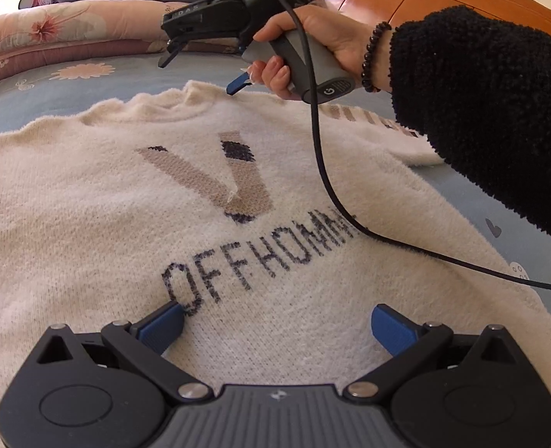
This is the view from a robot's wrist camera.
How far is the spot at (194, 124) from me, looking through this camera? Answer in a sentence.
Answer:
The estimated depth of the spot at (194, 124) from the camera is 0.289 m.
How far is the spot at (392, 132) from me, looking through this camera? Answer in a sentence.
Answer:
The estimated depth of the spot at (392, 132) from the camera is 0.469 m.
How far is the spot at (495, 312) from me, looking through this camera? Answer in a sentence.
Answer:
The estimated depth of the spot at (495, 312) from the camera is 0.188 m.
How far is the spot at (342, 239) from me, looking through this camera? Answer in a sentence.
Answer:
The estimated depth of the spot at (342, 239) from the camera is 0.205 m.
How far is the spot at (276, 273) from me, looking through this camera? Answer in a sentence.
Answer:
The estimated depth of the spot at (276, 273) from the camera is 0.170 m.
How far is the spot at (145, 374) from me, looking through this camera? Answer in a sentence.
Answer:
The estimated depth of the spot at (145, 374) from the camera is 0.062 m.
